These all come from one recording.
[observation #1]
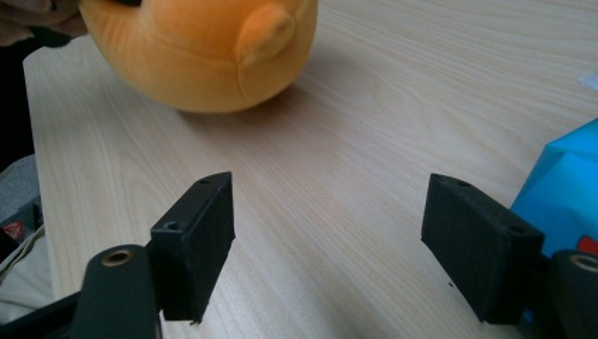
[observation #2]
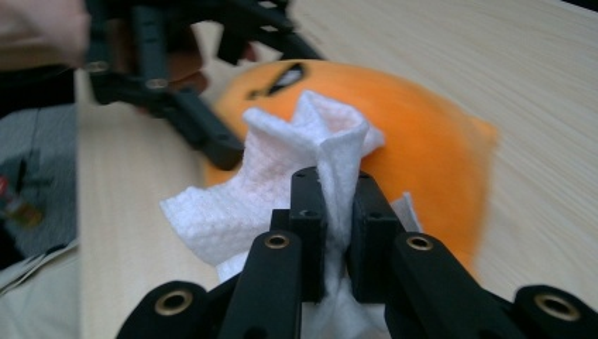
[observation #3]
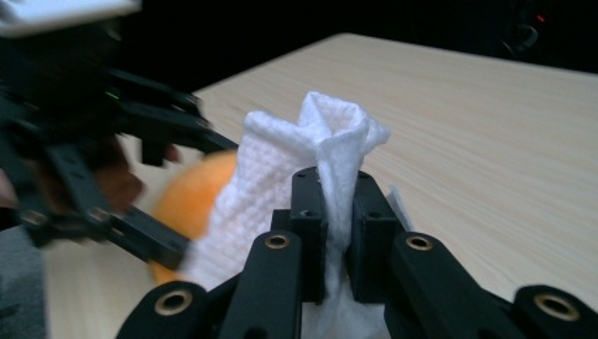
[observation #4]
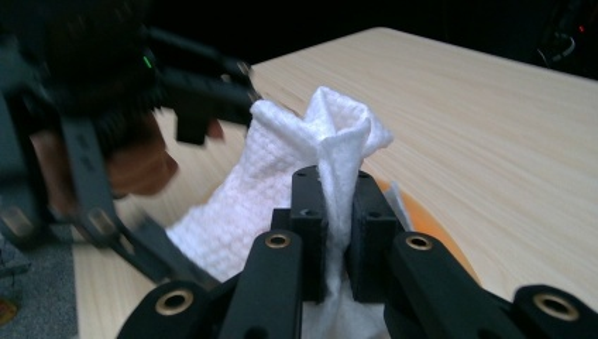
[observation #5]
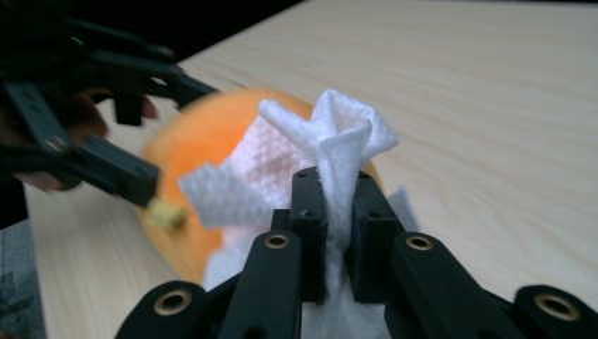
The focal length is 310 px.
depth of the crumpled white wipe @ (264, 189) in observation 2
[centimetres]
approx. 10.9 cm
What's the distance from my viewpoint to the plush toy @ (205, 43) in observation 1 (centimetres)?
approx. 16.3 cm
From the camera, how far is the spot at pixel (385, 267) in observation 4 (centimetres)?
approx. 7.4 cm
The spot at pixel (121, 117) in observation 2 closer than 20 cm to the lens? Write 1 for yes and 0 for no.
0
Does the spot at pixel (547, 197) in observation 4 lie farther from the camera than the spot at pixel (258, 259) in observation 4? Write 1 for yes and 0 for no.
1
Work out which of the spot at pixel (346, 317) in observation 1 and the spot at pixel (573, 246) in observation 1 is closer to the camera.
the spot at pixel (573, 246) in observation 1
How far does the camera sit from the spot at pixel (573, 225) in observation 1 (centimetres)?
approx. 9.1 cm
